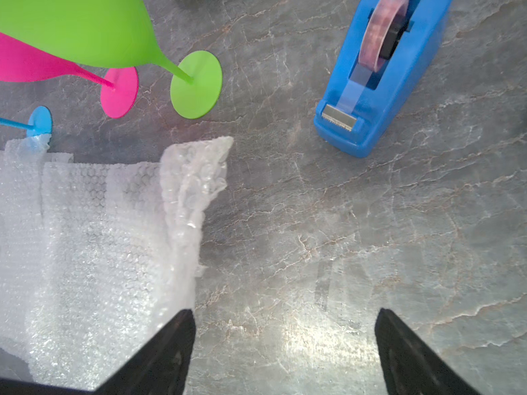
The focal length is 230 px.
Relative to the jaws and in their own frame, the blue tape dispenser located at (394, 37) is 0.070 m to the right, 0.108 m up and 0.111 m forward.
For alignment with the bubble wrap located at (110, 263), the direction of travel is left.
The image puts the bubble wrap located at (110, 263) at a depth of 0.301 m.
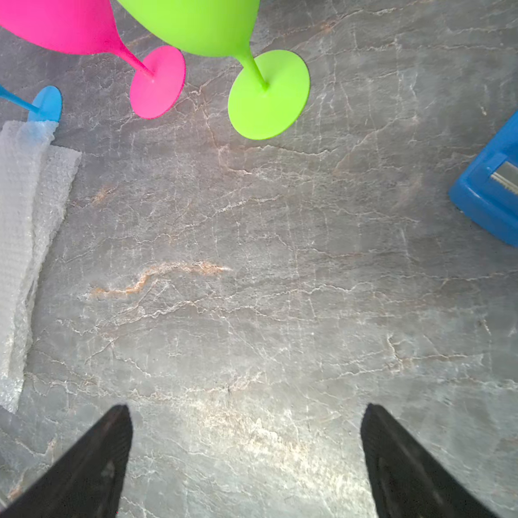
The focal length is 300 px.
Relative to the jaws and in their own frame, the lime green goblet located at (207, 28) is 0.021 m to the left, 0.119 m up and 0.129 m forward.
